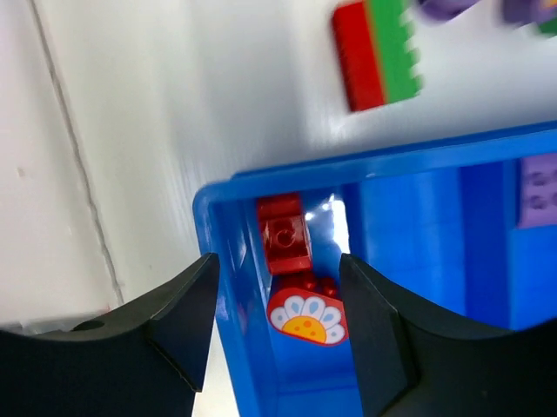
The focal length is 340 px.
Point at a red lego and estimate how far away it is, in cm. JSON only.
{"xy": [283, 228], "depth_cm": 23.9}
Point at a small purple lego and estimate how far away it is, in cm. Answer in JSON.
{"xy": [538, 193], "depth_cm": 22.8}
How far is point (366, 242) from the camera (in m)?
0.262
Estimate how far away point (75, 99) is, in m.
0.247
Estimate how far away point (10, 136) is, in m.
0.250
